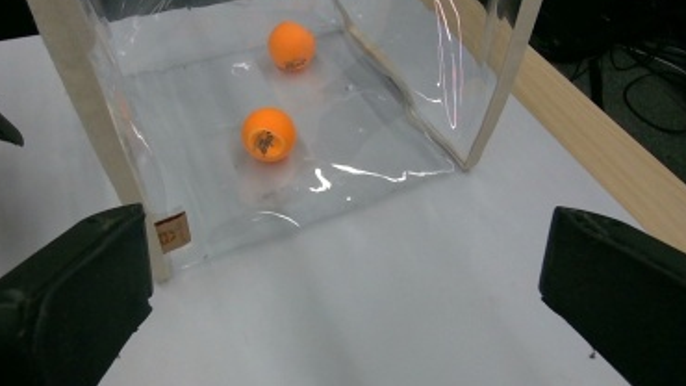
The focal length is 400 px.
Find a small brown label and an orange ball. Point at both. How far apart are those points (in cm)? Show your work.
Small brown label: pixel (173, 232), depth ≈ 22.3 cm
Orange ball: pixel (290, 41), depth ≈ 34.7 cm
Offset across the image ≈ 16.4 cm
Depth offset = 34.7 − 22.3 = 12.4 cm
Straight-line distance = √(offset across the image² + depth offset²) = √(16.4² + 12.4²) = 20.6 cm
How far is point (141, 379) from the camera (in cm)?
22.4
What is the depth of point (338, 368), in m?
0.234
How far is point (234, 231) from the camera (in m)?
0.278
